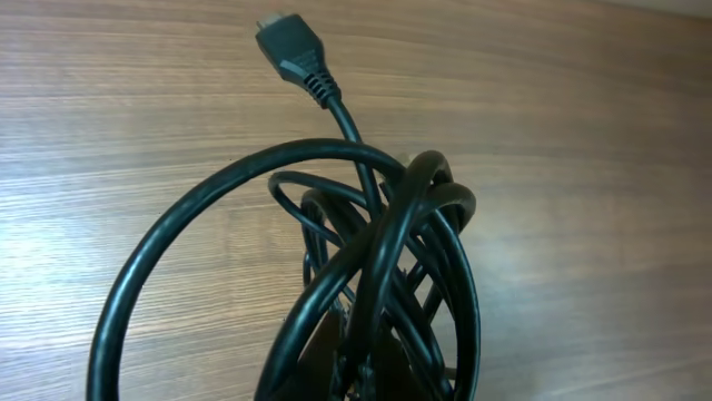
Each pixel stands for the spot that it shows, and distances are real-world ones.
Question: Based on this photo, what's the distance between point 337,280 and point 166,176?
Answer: 11.2 in.

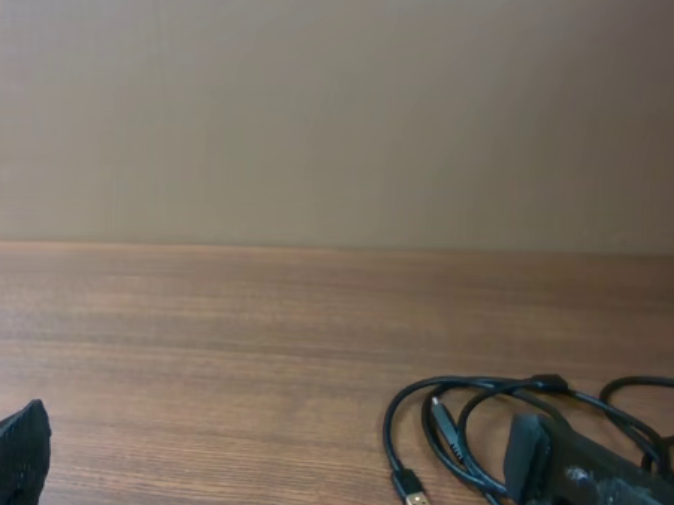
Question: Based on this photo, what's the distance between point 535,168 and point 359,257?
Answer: 9.1 in.

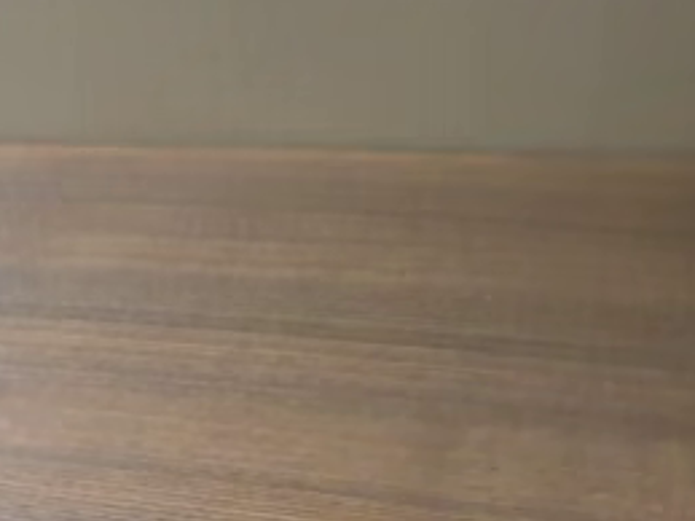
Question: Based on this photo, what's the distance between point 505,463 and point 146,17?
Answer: 16.4 in.

